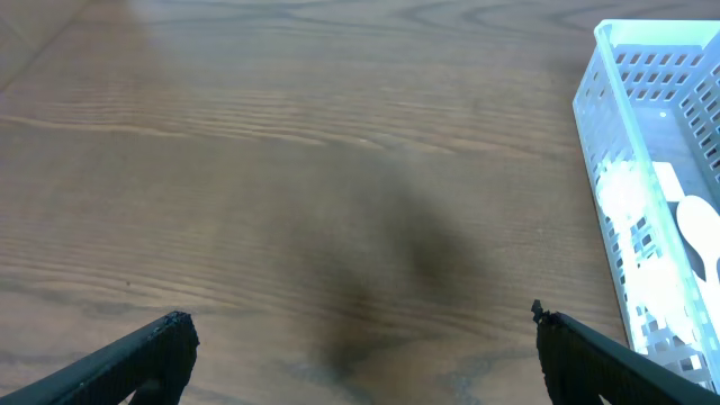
Question: I'm trying to tell which is farther from the camera, pixel (695,154) or pixel (151,330).
Answer: Pixel (695,154)

Question: Please tell me the depth of pixel (82,187) as seen from the camera. No need to be exact.
Answer: 15 inches

Question: How far apart are pixel (161,111) and pixel (293,358) in real space, point to point? No need to be exact.
Answer: 13 inches

Question: For this image, determine the depth of pixel (534,116). No need to be exact.
Answer: 16 inches

